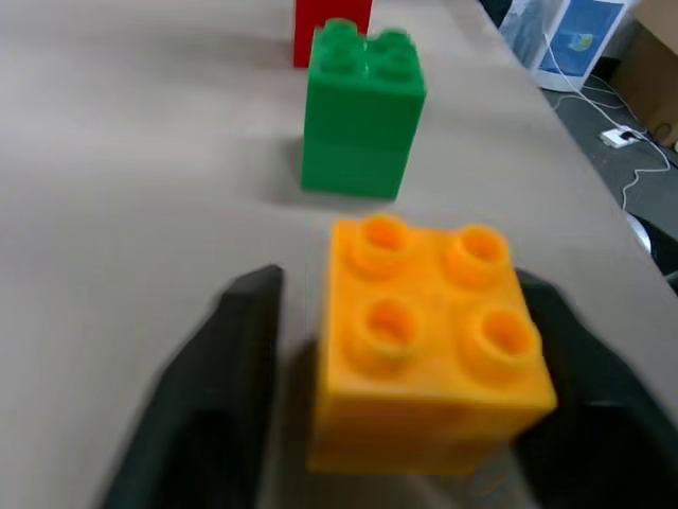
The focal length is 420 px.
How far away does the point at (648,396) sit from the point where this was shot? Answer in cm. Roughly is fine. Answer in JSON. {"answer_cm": 6}
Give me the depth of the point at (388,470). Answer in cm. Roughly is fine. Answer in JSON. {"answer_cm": 8}
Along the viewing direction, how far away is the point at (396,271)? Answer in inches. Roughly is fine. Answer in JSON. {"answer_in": 3}
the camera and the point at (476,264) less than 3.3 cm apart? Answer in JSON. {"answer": false}
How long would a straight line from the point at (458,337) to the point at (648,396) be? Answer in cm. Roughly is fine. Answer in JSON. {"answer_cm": 3}
